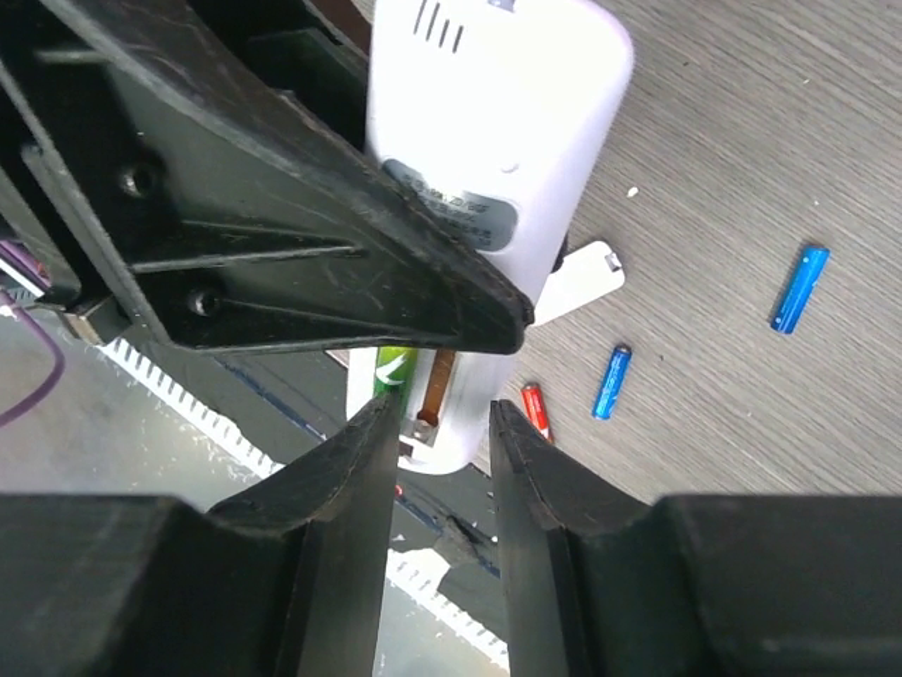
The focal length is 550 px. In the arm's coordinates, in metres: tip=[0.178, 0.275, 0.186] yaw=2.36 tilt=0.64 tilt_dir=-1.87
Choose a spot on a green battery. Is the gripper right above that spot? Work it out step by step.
Green battery: at (396, 363)
Going straight down, the gripper lands at: (442, 404)
Error right in the image ≈ -0.008 m
Error up in the image ≈ 0.014 m
Image right, in the arm's axes = (cos(yaw), sin(yaw)) = (cos(2.36), sin(2.36)) = (-0.710, 0.704)
Image up, in the arm's axes = (-sin(yaw), cos(yaw)) = (-0.704, -0.710)
Move = error right × image right + error up × image up = -0.008 × (-0.710, 0.704) + 0.014 × (-0.704, -0.710) = (-0.004, -0.016) m
Goal = tip + move = (0.178, 0.275) + (-0.004, -0.016) = (0.174, 0.259) m
Distance to move = √((-0.004)² + (-0.016)²) = 0.016 m
Lined up (within 0.02 m)? 0.016 < 0.02, so yes
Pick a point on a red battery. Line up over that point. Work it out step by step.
Red battery: at (533, 402)
Going straight down, the gripper lands at: (442, 404)
Error right in the image ≈ -0.005 m, ignoring height (the point only appears right of the landing spot because of the viewpoint)
Error up in the image ≈ -0.072 m
Image right, in the arm's axes = (cos(yaw), sin(yaw)) = (cos(2.36), sin(2.36)) = (-0.710, 0.704)
Image up, in the arm's axes = (-sin(yaw), cos(yaw)) = (-0.704, -0.710)
Move = error right × image right + error up × image up = -0.005 × (-0.710, 0.704) + (-0.072) × (-0.704, -0.710) = (0.054, 0.048) m
Goal = tip + move = (0.178, 0.275) + (0.054, 0.048) = (0.232, 0.323) m
Distance to move = √(0.054² + 0.048²) = 0.072 m
Already lined up (within 0.02 m)? 0.072 ≥ 0.02, so no
